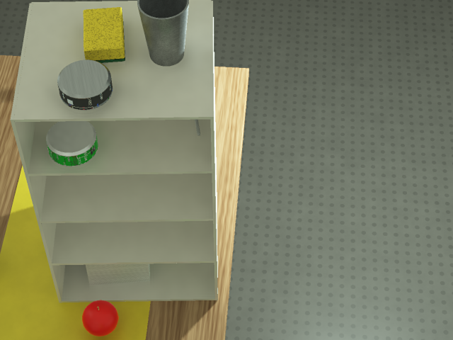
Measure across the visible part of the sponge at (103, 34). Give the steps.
True span ≈ 6.5 cm
Edges: (83, 36), (123, 34)
Span in the image = √((123 − 83)² + (36 − 34)²) = 40 px
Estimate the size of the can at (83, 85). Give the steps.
True span ≈ 8.4 cm
Edges: (58, 85), (112, 85)
Span in the image = 112 − 58 = 54 px
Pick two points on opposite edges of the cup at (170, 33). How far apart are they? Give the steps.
True span ≈ 6.6 cm
Edges: (144, 33), (185, 33)
Span in the image = 185 − 144 = 41 px
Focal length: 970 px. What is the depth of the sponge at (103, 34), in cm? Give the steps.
Distance from the camera = focal length × true span / span in the image = 970 × 6.5 / 40 = 157.6 cm
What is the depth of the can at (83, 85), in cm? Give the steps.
Distance from the camera = focal length × true span / span in the image = 970 × 8.4 / 54 = 150.9 cm
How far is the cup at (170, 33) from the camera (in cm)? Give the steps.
Distance from the camera = focal length × true span / span in the image = 970 × 6.6 / 41 = 156.1 cm
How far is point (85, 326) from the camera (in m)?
1.882
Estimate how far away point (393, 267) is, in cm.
287.2
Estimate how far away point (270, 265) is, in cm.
287.7
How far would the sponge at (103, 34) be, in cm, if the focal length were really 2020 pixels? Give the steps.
Distance from the camera = focal length × true span / span in the image = 2020 × 6.5 / 40 = 328.2 cm
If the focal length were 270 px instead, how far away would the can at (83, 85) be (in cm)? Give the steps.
Distance from the camera = focal length × true span / span in the image = 270 × 8.4 / 54 = 42.0 cm
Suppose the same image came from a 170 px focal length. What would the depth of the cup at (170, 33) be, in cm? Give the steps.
Distance from the camera = focal length × true span / span in the image = 170 × 6.6 / 41 = 27.4 cm
